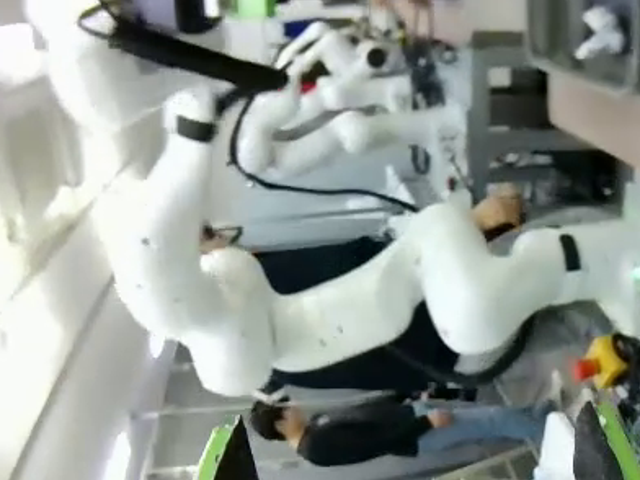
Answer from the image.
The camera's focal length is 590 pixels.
The estimated depth of the spot at [490, 20] from the camera is 5.4 ft.
From where the picture was taken, the spot at [529, 240] is about 2.6 ft away.
The spot at [115, 389] sits 10.8 ft from the camera.
